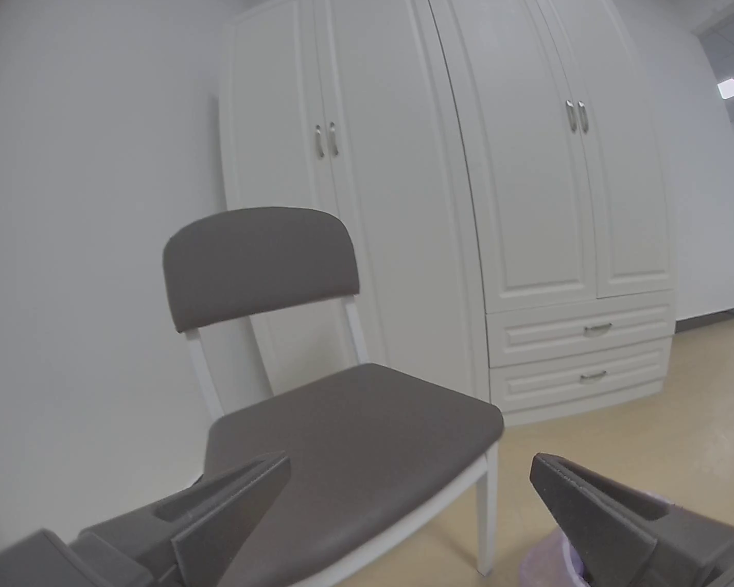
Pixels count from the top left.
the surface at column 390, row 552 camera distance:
0.459 m.
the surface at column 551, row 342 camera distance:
0.731 m.
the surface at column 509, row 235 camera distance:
0.724 m.
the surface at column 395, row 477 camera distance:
0.233 m.
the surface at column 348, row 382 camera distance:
0.496 m.
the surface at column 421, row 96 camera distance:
0.713 m.
